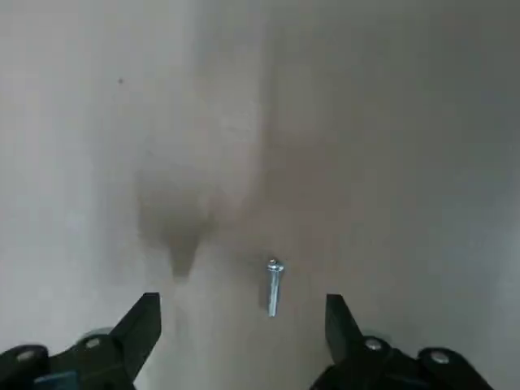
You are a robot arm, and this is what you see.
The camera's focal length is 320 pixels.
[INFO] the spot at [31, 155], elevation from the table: 0 millimeters
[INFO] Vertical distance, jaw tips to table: 17 millimeters
